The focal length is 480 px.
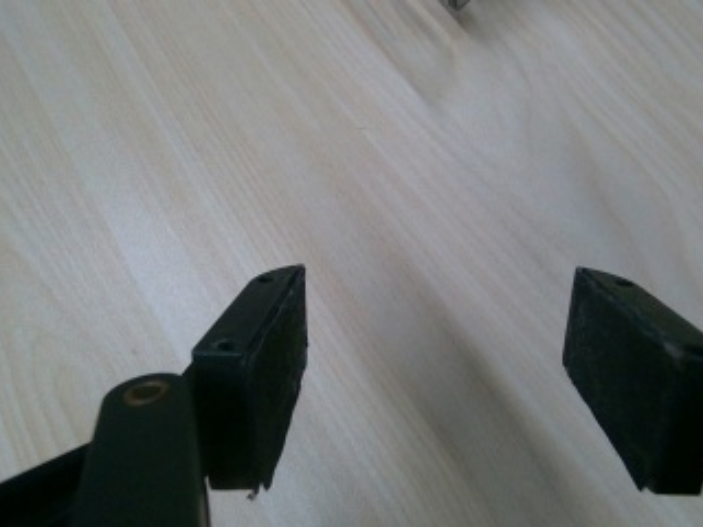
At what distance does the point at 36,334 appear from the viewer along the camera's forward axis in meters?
0.168

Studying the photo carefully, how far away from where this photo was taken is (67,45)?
196 millimetres

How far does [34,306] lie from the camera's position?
0.560 ft

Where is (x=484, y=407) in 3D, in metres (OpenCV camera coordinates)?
(0.040, 0.043, 0.139)

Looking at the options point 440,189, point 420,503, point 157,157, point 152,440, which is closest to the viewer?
point 152,440

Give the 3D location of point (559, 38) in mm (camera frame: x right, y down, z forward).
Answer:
(74, -80, 164)

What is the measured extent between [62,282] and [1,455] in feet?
0.187

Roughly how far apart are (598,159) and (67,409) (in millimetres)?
191

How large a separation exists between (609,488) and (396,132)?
128 mm

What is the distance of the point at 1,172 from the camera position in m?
0.186

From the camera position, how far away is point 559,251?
5.74 inches

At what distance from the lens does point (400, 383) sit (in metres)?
0.145

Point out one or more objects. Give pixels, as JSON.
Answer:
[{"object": "drawer", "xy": [460, 5]}]

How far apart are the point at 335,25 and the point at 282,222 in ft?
0.259

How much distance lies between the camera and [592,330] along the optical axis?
3.39 inches

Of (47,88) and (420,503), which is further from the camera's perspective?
(47,88)

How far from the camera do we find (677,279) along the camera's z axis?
138 mm
